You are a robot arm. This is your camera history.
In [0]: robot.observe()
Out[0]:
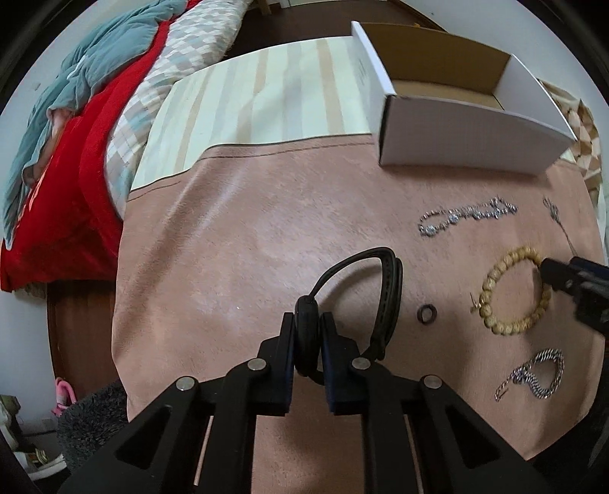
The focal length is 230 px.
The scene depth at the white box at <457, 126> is 10.7cm.
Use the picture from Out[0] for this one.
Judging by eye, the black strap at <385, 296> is 11.7cm from the camera.
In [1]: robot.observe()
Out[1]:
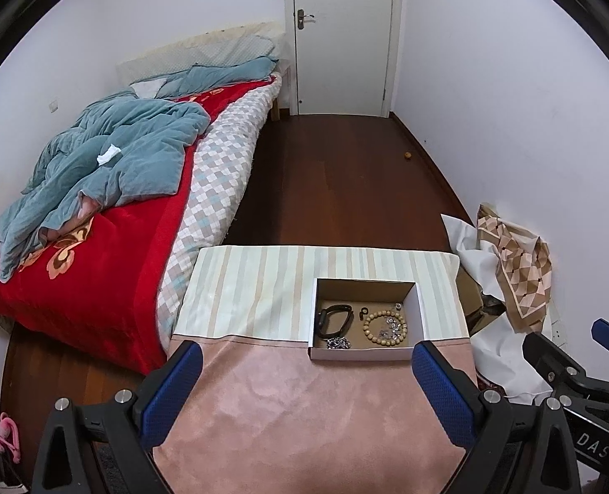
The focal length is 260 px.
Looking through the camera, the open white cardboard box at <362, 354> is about 35.5cm away.
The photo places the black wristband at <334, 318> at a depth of 44.7cm.
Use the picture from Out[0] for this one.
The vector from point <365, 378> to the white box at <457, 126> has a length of 14.9cm.
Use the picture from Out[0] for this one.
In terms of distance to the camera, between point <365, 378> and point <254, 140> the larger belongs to point <254, 140>.
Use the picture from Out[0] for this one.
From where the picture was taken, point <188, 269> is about 16.8cm away.
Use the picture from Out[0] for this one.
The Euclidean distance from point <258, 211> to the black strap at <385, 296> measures 10.7cm.
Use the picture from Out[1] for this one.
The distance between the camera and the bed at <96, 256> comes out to 47.4cm.
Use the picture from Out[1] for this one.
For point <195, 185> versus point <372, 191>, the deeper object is point <372, 191>.
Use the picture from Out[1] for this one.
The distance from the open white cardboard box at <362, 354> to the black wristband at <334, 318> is 10.3cm.
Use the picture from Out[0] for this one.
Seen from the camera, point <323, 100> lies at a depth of 18.4cm.
